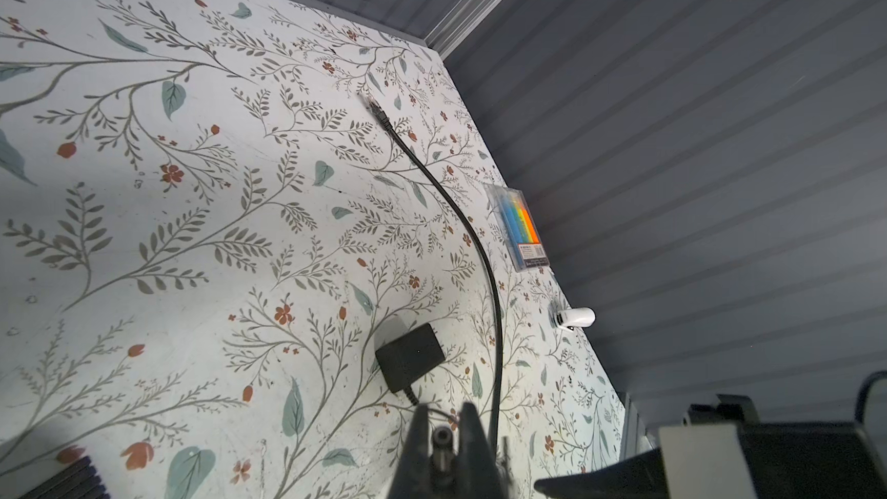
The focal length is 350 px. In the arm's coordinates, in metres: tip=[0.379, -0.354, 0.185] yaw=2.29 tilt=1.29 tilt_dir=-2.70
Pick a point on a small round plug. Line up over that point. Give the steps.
Small round plug: pixel (441, 444)
Going straight down, the gripper lands at: (223, 487)
Offset right in the image ≈ -0.005 m, after correcting for the viewing angle (in raw pixels, the point is right of the landing spot)
Offset up in the image ≈ -0.005 m, after correcting for the viewing angle (in raw pixels, the point is above the landing spot)
Image right, in the arm's axes = (cos(yaw), sin(yaw)) = (cos(2.29), sin(2.29)) = (-0.659, 0.752)
Image up, in the arm's axes = (-sin(yaw), cos(yaw)) = (-0.752, -0.659)
Move = offset right * image right + offset up * image up = -0.005 * (-0.659, 0.752) + (-0.005) * (-0.752, -0.659) = (0.007, 0.000) m
New position = tip + move = (0.379, -0.354) + (0.007, 0.000) = (0.386, -0.354) m
Length of the move = sqrt(0.007^2 + 0.000^2) = 0.007 m
Already lined up (within 0.02 m)? 0.007 < 0.02, so yes
